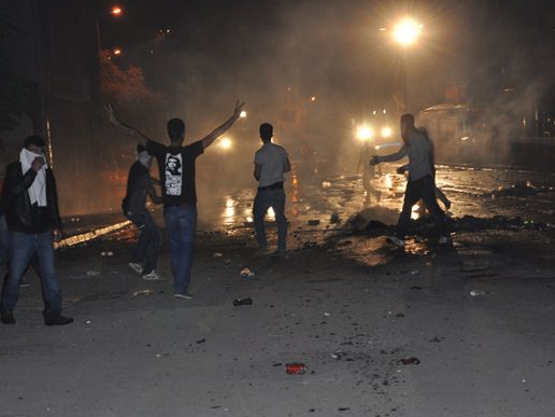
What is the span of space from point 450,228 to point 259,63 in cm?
4809

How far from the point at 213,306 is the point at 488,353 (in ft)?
9.04

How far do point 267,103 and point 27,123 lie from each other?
1491 inches

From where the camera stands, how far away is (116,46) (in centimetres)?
5534

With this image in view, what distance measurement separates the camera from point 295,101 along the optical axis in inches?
2455

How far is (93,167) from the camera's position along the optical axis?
91.4 feet

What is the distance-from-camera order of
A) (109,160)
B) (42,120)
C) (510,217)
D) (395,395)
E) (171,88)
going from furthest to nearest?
(171,88), (109,160), (42,120), (510,217), (395,395)

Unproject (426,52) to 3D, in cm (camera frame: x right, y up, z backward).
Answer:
(1087, 1138, -6047)

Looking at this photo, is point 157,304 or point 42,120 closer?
point 157,304

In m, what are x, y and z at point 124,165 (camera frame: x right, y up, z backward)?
(-7.25, 2.04, -39.26)

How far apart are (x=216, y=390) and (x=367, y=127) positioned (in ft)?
110

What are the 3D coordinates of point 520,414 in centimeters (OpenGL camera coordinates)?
(123, -105, -422)

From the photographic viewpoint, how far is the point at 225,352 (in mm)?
5700

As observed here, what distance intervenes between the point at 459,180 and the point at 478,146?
77.4ft

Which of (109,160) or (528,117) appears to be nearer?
(109,160)

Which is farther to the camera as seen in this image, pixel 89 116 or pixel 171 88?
pixel 171 88

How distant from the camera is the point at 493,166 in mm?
27337

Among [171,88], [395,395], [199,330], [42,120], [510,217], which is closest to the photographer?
[395,395]

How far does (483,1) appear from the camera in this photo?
5283 centimetres

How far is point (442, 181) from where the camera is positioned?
22.3 meters

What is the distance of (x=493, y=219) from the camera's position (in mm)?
12750

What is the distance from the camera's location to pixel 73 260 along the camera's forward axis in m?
11.1

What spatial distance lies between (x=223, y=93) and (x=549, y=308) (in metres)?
51.7
